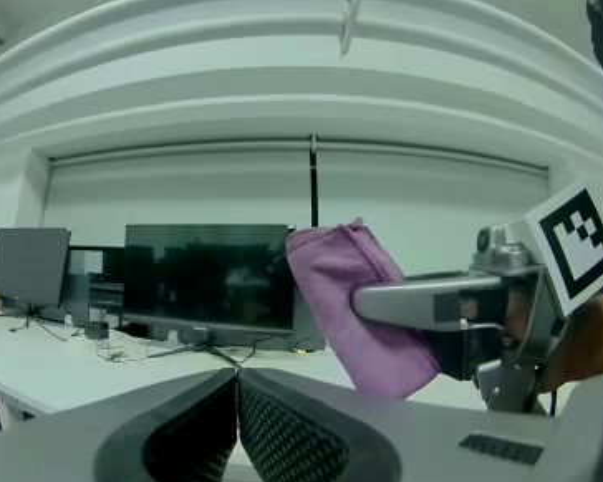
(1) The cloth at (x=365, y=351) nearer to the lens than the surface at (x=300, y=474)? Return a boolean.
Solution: false
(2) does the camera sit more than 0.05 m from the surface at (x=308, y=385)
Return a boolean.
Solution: true
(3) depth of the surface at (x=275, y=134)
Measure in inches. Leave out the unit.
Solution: 49.5
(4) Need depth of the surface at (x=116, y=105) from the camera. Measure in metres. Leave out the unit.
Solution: 1.022
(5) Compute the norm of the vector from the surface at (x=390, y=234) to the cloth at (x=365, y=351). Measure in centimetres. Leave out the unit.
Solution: 120.8
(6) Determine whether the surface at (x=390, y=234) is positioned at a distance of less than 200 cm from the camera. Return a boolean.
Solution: true
